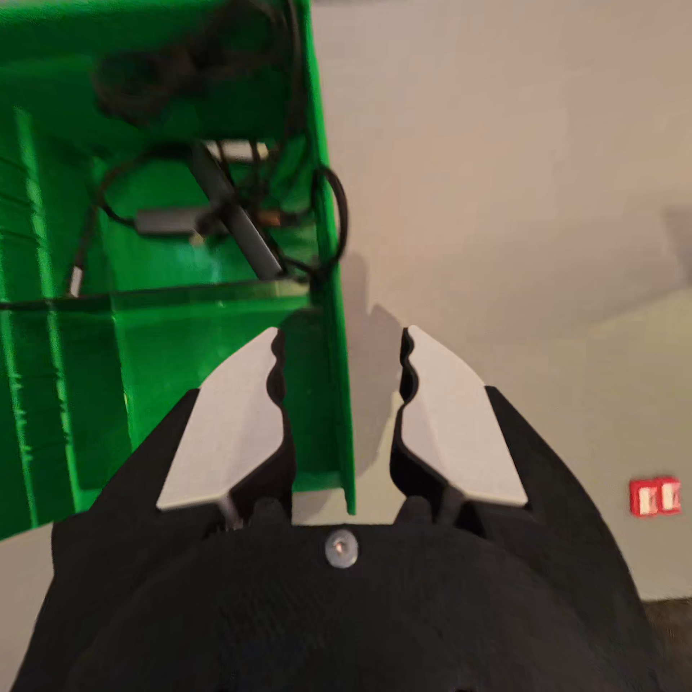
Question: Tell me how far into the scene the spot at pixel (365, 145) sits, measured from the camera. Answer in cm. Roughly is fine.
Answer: 25 centimeters.

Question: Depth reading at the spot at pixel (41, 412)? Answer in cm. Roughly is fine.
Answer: 19 centimeters.

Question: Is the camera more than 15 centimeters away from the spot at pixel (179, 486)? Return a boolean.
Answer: False

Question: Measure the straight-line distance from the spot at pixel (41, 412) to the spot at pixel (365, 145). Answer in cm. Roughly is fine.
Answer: 31 centimeters.

